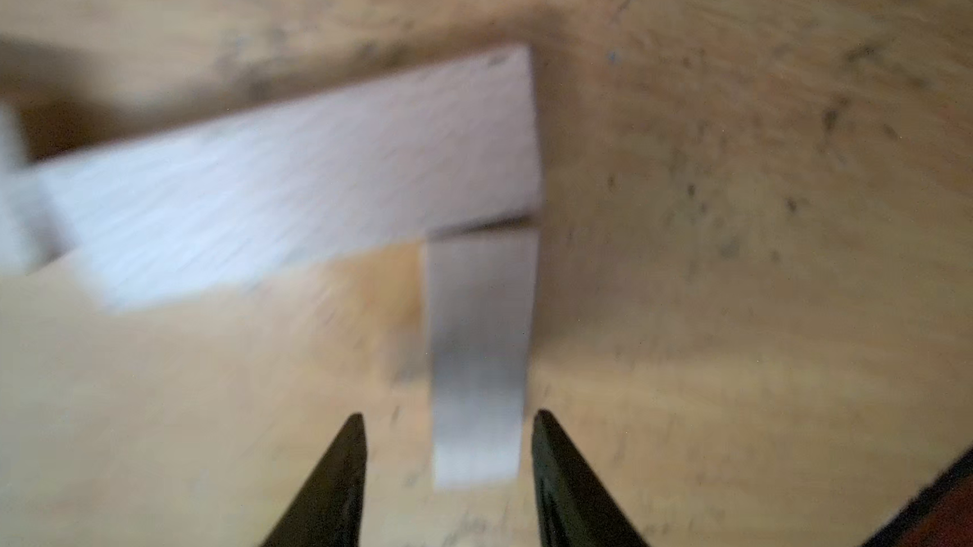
| distance from camera to the tilted plank near column 291, row 177 (centimeters) | 6.9 |
| the short pale plank near column 478, row 352 camera distance (centimeters) | 8.8 |
| the tilted plank near column 291, row 177 lateral side vs the fingertips | left |
| lateral correction for the short pale plank near column 478, row 352 (centimeters) | right by 0.9 |
| Image-frame vertical shift to point the gripper at the short pale plank near column 478, row 352 | up |
